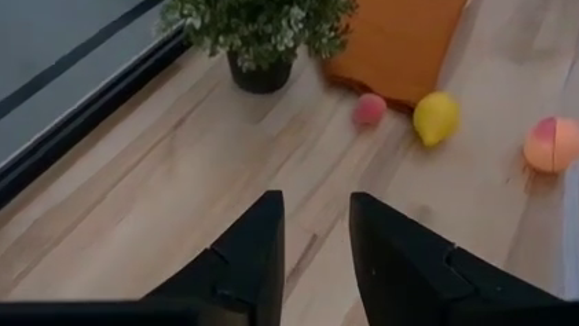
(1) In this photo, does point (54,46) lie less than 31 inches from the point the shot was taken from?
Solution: no
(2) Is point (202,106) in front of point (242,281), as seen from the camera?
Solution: no
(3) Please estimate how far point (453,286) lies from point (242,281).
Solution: 1.2 inches
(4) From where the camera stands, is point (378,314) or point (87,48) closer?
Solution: point (378,314)
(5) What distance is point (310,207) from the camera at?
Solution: 15.8 inches
